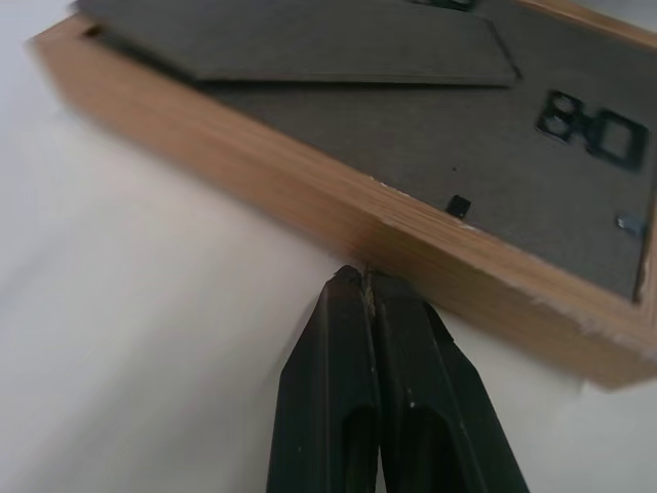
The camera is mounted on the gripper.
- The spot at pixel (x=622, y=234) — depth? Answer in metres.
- 0.095 m
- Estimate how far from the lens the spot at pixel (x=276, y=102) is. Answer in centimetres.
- 10.0 cm
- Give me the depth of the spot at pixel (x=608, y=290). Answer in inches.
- 3.3 in
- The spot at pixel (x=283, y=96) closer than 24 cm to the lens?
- Yes
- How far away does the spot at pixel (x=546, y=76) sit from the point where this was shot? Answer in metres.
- 0.127 m
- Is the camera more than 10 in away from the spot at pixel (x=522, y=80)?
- No
